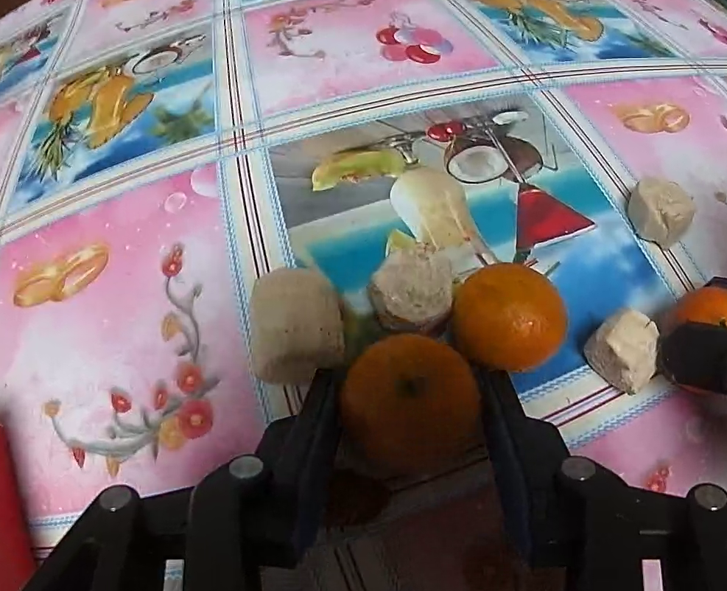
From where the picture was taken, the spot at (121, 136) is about 7.6 in away.
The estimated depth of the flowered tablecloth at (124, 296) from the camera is 5.9 in.
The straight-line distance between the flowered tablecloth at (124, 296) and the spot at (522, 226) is 5.7 in.
